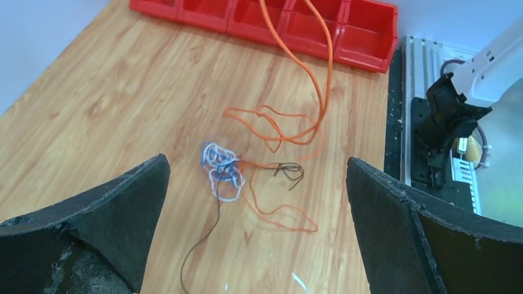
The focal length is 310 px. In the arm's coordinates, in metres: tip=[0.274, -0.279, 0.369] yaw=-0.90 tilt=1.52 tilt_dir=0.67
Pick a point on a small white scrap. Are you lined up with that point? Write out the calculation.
Small white scrap: pixel (299, 280)
Where the gripper would land if lowered vertically: (252, 288)
Error right in the image ≈ 0.067 m
Error up in the image ≈ 0.012 m
Image right, in the arm's axes = (cos(yaw), sin(yaw)) = (cos(-0.90), sin(-0.90)) = (0.622, -0.783)
Image up, in the arm's axes = (-sin(yaw), cos(yaw)) = (0.783, 0.622)
Move = error right · image right + error up · image up = 0.067 · (0.622, -0.783) + 0.012 · (0.783, 0.622) = (0.051, -0.045) m
New position = tip + move = (0.274, -0.279) + (0.051, -0.045) = (0.325, -0.324) m
Distance to move = √(0.051² + (-0.045)²) = 0.068 m
Lined up (within 0.02 m)? 0.068 ≥ 0.02, so no
